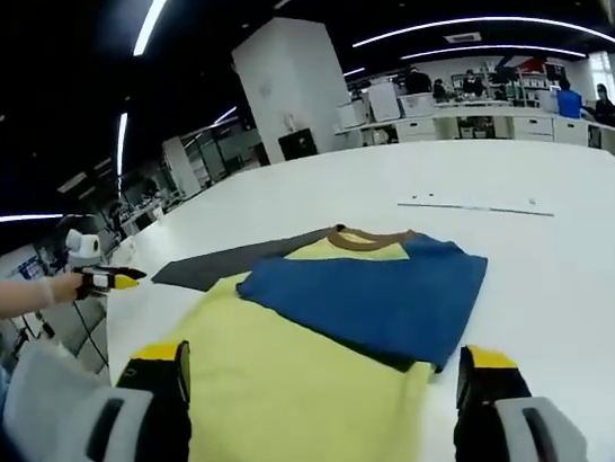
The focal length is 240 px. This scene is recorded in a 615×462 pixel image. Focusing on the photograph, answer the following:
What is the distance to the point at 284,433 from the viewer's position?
0.132 meters

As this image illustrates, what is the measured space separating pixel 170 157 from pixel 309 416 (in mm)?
6240

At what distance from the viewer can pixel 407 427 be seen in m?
0.105

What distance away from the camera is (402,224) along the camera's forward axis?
349 mm

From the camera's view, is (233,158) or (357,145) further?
(233,158)

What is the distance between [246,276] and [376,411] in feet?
0.870

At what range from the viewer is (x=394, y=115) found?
1.975 metres

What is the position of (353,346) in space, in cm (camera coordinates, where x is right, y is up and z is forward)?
(3.9, -10.2, 19.0)

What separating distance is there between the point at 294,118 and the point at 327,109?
0.421 metres

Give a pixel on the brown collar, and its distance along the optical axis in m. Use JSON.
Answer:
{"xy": [366, 239], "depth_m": 0.328}

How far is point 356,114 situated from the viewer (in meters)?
2.224

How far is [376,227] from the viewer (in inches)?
14.61

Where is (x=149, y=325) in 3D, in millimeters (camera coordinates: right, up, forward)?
(-277, -160, 322)

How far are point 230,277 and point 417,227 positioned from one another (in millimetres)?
294

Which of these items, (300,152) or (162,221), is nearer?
(162,221)

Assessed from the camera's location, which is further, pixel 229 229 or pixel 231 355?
pixel 229 229

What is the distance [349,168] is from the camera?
76.5 centimetres

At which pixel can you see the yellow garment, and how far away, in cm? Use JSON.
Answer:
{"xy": [285, 393], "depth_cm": 16.6}

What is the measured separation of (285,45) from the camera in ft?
7.038
